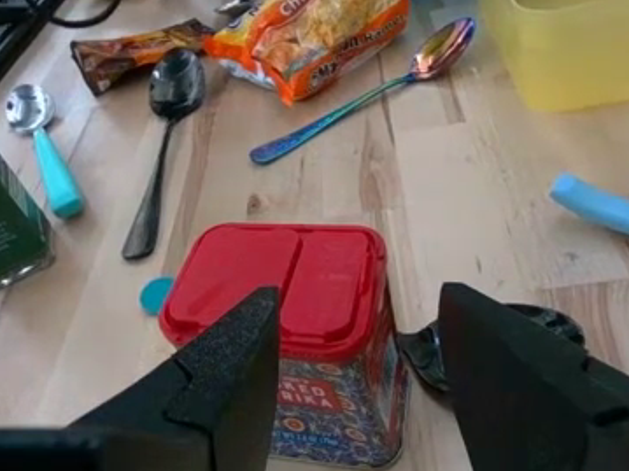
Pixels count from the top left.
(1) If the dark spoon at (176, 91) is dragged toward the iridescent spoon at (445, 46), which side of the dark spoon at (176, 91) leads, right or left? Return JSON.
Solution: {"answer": "right"}
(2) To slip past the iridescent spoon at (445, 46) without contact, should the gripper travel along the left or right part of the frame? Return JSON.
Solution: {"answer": "left"}
